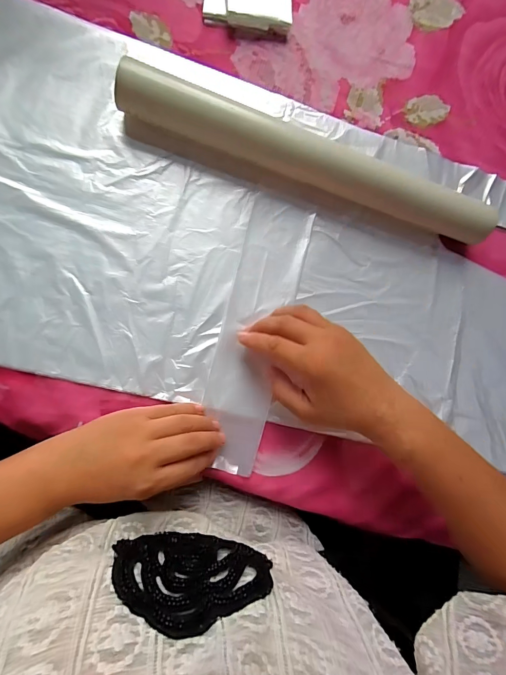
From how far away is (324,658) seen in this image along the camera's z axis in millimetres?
186

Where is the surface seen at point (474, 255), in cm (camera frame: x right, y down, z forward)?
(24.4, -9.0, 37.6)

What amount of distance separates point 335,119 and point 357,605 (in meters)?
0.42

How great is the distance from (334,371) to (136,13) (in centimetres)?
35.9

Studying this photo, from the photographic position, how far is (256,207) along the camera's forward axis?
32.2cm

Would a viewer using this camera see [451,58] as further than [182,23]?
Yes

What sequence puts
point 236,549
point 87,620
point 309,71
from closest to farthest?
point 87,620, point 236,549, point 309,71

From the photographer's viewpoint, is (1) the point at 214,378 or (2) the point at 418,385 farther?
(2) the point at 418,385

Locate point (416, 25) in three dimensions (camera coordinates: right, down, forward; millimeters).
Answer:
(172, -327, 359)

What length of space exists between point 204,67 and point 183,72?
0.02m

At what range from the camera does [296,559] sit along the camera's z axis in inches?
11.00

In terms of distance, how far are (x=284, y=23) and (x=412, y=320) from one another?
1.015ft

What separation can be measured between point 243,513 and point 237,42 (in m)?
0.45

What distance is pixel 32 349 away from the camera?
283 mm

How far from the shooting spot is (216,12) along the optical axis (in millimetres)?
317

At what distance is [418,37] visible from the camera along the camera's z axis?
1.172ft

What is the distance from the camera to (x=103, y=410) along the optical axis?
297mm

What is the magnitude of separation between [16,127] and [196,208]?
0.16 metres

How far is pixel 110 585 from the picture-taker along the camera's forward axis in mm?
192

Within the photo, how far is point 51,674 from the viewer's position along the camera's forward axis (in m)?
0.15

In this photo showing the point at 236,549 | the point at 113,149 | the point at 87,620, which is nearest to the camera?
the point at 87,620

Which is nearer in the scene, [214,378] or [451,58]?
[214,378]

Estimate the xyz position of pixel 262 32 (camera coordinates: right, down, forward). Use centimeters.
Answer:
(0.9, -29.1, 32.6)
